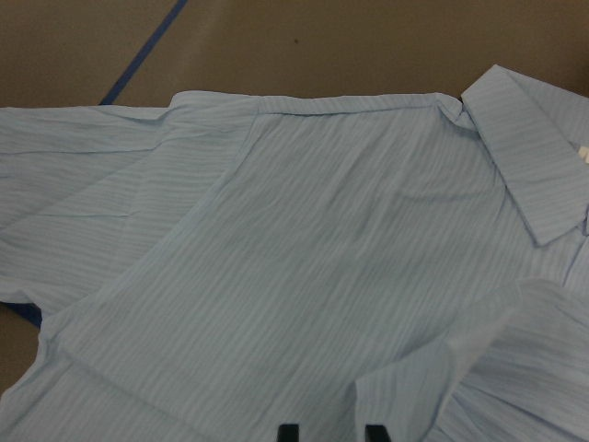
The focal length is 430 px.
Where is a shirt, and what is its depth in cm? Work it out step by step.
Location: (342, 241)
Edge pixels: (294, 98), (294, 421)
Size in pixels = 421 - 98 = 323 px
Real size ≈ 22.9 cm
Distance from the camera = focal length × real size / size in pixels = 430 × 22.9 / 323 = 30.5 cm
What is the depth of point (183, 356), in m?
0.27
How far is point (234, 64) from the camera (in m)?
0.36
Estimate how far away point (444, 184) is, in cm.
29.4
